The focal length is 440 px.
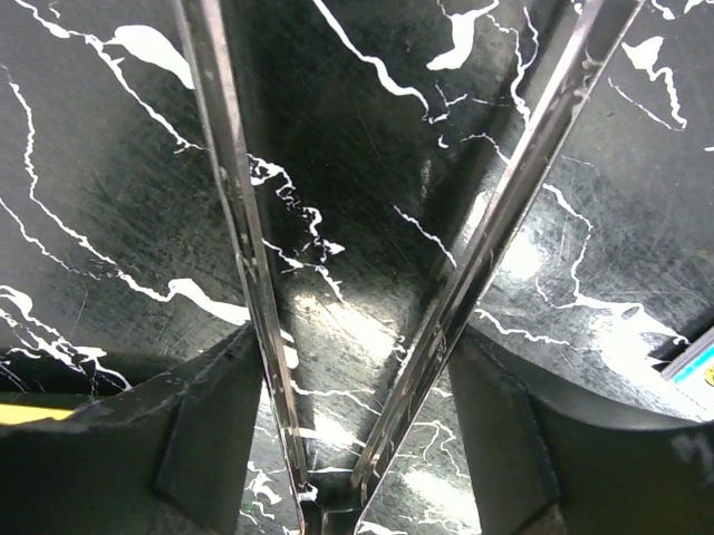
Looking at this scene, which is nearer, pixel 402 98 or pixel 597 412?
pixel 597 412

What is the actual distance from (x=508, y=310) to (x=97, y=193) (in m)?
0.14

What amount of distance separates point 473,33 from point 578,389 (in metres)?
0.09

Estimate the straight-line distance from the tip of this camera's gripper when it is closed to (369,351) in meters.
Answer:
0.01

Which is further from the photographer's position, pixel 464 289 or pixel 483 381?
pixel 464 289

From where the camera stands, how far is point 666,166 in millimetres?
126

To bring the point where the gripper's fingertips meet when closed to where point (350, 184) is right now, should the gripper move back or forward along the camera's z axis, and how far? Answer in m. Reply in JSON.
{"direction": "back", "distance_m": 0.020}

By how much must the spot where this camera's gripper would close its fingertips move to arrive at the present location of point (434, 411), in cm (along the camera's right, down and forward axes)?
(3.0, 3.4, 1.9)

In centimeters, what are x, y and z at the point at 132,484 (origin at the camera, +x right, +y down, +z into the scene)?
(-3.3, 3.1, 6.3)

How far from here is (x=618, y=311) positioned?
148mm

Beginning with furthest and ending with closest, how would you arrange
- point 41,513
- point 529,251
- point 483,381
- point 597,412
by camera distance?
point 529,251 → point 483,381 → point 597,412 → point 41,513

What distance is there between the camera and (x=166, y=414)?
0.07m

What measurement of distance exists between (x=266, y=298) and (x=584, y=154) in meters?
0.11

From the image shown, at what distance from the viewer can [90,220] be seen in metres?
0.13

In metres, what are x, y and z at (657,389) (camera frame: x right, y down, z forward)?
(0.112, 0.044, 0.163)

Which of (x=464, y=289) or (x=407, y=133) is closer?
(x=407, y=133)

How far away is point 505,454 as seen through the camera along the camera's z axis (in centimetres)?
9.0

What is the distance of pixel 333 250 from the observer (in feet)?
0.45

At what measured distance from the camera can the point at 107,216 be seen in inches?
5.23

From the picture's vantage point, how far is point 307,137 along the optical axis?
4.84 inches

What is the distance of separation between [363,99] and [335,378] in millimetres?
96

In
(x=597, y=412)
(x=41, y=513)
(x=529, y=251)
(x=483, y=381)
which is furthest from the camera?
(x=529, y=251)

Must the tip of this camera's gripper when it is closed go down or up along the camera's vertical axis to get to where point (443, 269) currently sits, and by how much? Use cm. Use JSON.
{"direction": "up", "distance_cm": 2.0}

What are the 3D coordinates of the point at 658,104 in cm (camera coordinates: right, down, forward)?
(8.2, -4.6, 11.9)

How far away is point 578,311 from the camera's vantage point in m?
0.15

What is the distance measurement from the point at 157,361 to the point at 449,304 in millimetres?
106

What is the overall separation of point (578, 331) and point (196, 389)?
0.414ft
